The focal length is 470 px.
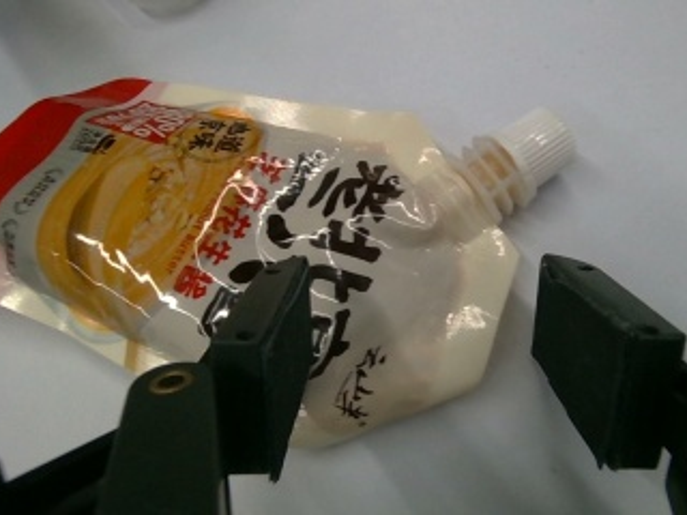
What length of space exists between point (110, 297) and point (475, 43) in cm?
13.2

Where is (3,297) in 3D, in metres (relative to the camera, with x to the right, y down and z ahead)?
(-0.094, 0.011, 0.138)

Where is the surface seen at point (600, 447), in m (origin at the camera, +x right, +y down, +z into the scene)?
(0.040, 0.029, 0.068)

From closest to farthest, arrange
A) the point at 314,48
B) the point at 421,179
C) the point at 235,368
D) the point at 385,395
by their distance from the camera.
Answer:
the point at 235,368
the point at 385,395
the point at 421,179
the point at 314,48

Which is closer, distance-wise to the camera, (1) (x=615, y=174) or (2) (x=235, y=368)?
(2) (x=235, y=368)

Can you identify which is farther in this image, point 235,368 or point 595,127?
point 595,127

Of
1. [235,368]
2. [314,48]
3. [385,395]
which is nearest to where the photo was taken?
[235,368]

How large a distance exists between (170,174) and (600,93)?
0.410 feet

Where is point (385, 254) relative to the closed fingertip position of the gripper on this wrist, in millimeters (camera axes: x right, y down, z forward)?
(-9, -7, 4)

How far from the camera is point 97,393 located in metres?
0.131

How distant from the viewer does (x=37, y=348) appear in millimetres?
143

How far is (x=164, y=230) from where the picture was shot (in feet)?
0.415

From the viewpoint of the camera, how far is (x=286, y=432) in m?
0.076

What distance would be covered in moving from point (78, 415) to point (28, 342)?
0.032 metres

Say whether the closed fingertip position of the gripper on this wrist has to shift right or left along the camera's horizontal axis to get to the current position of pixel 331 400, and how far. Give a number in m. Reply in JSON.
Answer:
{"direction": "left", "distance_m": 0.021}

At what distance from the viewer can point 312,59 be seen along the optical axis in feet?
0.547

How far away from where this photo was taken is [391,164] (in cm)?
12.5

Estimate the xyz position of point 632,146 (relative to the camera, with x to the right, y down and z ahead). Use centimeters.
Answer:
(7.8, -3.0, 11.9)

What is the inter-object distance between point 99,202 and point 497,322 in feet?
0.359

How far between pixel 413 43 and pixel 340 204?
0.073 metres

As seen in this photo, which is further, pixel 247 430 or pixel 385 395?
pixel 385 395

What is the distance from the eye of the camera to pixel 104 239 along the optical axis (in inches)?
5.04

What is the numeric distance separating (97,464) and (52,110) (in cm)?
13.2

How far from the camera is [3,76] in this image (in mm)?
213

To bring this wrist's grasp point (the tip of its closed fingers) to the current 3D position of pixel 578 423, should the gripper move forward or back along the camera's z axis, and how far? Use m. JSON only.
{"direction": "back", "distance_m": 0.036}

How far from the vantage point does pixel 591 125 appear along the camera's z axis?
12.5 centimetres

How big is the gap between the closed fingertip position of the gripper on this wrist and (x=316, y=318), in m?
0.027
